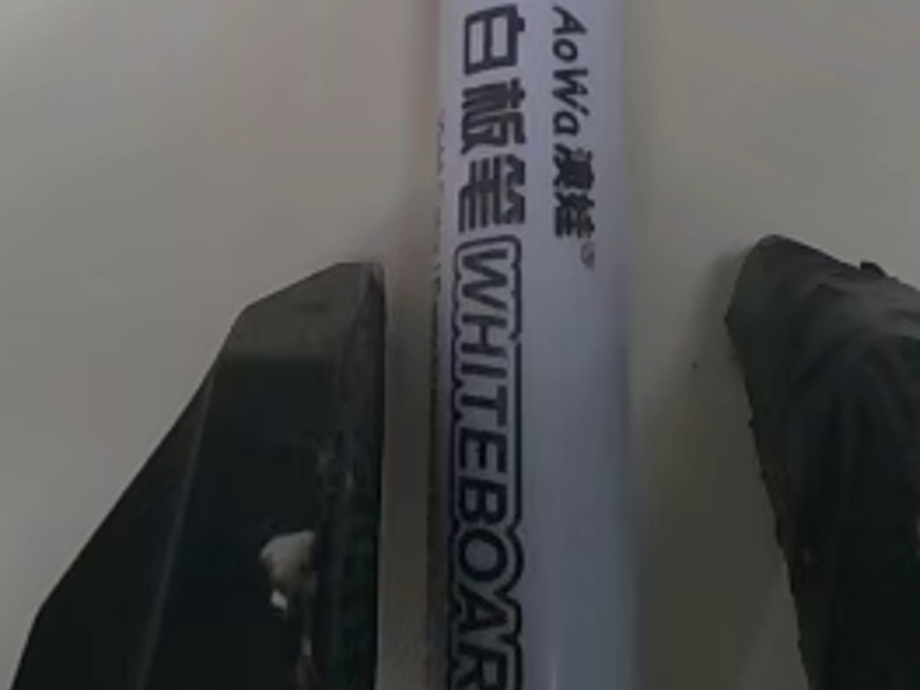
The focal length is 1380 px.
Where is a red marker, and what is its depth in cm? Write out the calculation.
Location: (536, 253)
Opposite edges: (435, 290), (624, 290)
Size in pixels = 624 - 435 = 189 px
Actual size ≈ 1.3 cm
Depth = focal length × actual size / size in pixels = 1380 × 1.3 / 189 = 9.5 cm
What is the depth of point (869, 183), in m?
0.108
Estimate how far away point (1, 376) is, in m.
0.108
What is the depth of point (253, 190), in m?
0.112
